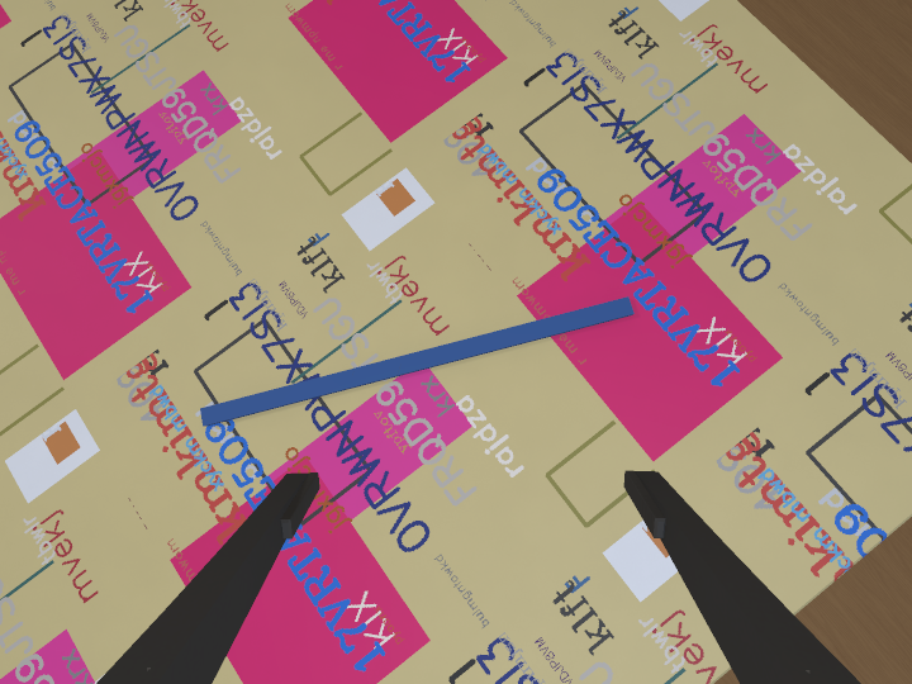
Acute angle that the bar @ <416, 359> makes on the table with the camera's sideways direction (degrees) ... 14 deg
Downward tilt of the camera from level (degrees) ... 79 deg
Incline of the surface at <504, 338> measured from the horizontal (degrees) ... 1 deg
